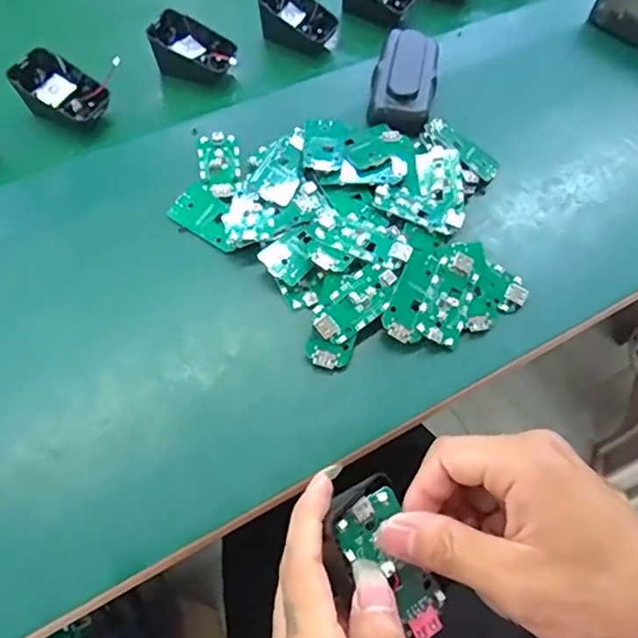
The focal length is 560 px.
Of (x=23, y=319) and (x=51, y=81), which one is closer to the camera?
(x=23, y=319)

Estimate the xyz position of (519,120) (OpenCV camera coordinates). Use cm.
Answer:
(18.3, -18.1, 50.5)

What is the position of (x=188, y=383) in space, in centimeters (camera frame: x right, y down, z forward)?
(-8.2, 4.0, 35.3)

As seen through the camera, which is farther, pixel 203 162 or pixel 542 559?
pixel 203 162

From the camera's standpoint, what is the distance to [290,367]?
360mm

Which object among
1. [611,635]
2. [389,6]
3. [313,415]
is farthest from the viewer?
[389,6]

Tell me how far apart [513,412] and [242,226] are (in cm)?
85.5

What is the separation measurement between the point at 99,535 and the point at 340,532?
156mm

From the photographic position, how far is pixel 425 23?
1.844ft

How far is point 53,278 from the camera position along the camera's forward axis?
0.398m

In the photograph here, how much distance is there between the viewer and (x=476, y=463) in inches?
9.18

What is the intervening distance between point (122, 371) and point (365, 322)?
0.157m

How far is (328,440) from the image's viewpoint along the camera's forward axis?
350mm

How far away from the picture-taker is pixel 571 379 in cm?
112.3

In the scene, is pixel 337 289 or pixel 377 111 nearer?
pixel 337 289

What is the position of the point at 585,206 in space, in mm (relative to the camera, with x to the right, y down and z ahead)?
(210, -89, 437)

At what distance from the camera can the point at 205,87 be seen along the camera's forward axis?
0.496m

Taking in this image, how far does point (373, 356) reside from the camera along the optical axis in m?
0.363

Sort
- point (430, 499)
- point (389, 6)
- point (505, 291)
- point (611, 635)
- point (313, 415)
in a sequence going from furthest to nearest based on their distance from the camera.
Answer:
point (389, 6), point (505, 291), point (313, 415), point (430, 499), point (611, 635)

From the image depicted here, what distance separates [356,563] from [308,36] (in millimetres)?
443

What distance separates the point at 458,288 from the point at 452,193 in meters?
0.081

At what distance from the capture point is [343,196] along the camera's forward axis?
40.7 centimetres

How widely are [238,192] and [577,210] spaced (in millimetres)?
262
